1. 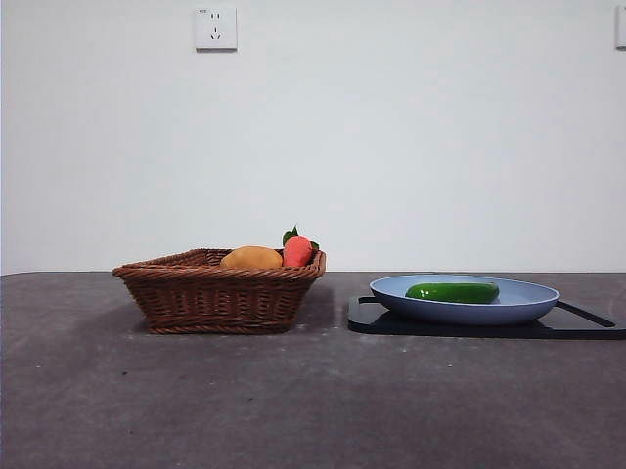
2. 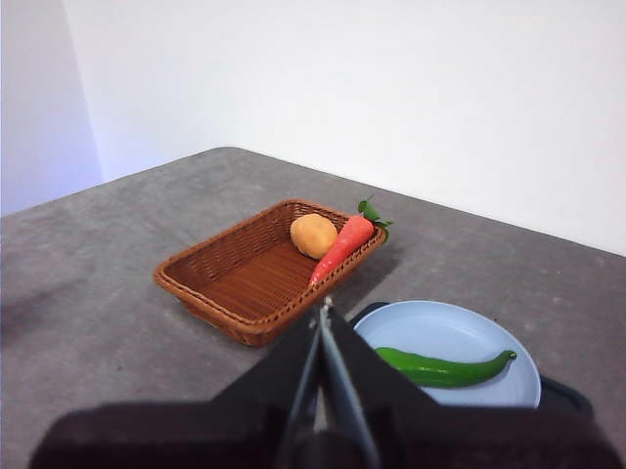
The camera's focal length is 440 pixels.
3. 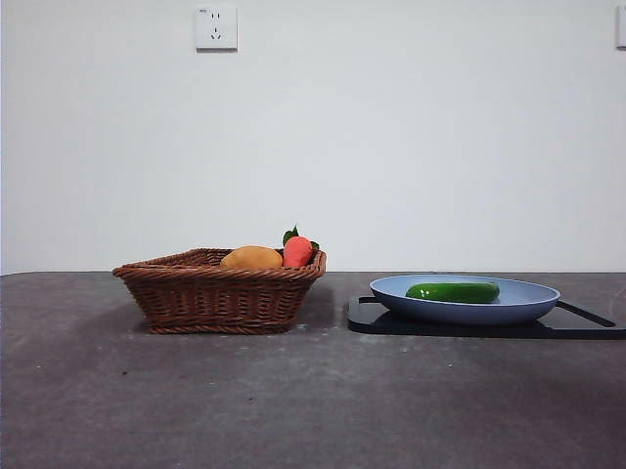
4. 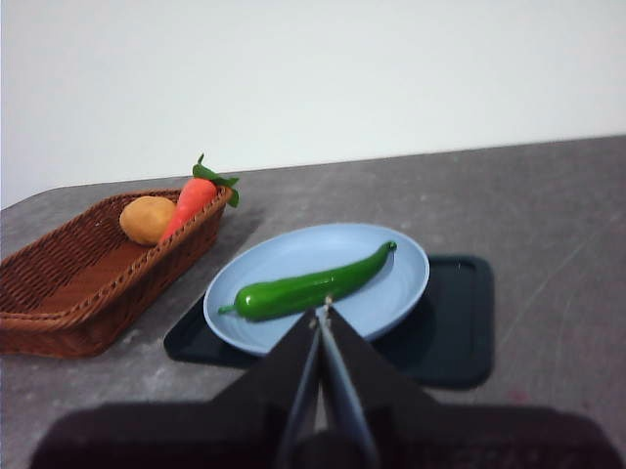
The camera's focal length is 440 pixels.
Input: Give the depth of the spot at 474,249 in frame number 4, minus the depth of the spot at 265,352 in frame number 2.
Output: -7.7 centimeters
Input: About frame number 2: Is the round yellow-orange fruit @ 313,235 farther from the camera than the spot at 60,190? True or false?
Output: false
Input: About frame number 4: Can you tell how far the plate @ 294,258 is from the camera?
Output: ~45.6 centimeters
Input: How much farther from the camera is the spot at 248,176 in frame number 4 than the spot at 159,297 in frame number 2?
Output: 19.7 centimeters
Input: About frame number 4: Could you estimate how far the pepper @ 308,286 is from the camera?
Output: ~37.5 centimeters
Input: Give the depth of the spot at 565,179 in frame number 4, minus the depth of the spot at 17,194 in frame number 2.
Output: -75.5 centimeters
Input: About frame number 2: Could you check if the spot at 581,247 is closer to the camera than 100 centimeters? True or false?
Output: true
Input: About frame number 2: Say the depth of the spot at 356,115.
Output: ~88.0 centimeters
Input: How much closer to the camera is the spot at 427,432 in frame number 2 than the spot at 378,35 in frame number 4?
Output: 61.2 centimeters
